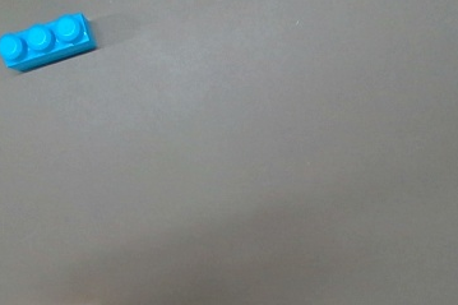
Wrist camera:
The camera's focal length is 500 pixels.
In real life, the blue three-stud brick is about 10 cm long.
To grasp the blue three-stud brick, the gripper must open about 4 cm.
